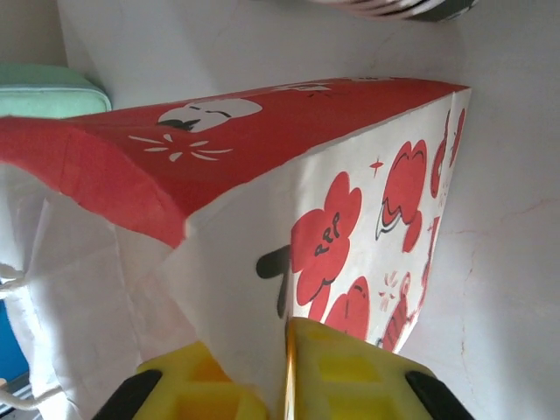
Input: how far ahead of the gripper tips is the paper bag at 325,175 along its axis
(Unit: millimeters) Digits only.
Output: 20
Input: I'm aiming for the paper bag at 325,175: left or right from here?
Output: right
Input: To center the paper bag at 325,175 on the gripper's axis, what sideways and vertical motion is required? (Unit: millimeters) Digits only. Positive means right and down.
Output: [12, -38]
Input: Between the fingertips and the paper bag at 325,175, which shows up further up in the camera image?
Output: the paper bag at 325,175
